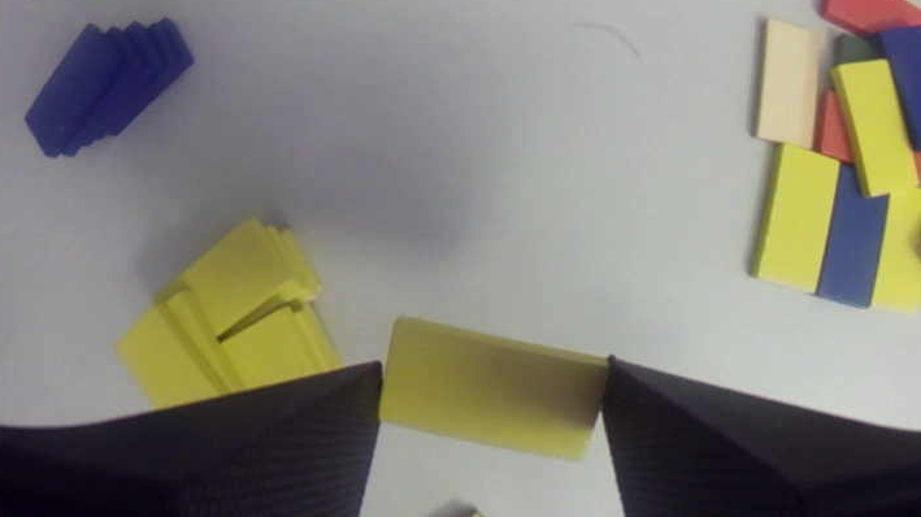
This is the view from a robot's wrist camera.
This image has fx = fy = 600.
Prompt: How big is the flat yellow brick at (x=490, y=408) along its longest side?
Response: 2.0 in end to end.

